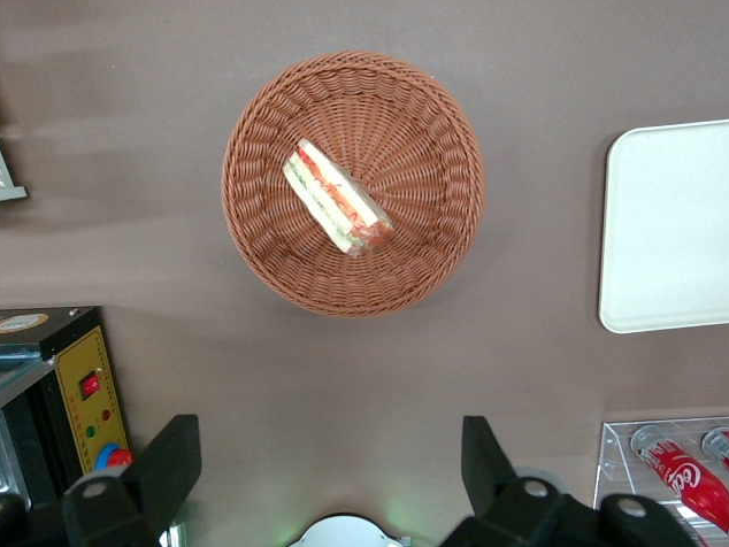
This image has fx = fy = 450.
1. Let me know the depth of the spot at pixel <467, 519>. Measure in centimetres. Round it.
9 centimetres
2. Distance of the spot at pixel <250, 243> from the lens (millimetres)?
521 millimetres
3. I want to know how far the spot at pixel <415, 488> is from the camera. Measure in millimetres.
681 millimetres
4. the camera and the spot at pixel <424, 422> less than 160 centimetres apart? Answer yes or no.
Yes
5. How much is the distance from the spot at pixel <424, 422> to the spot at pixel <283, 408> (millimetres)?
206 millimetres
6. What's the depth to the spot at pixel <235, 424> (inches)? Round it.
25 inches
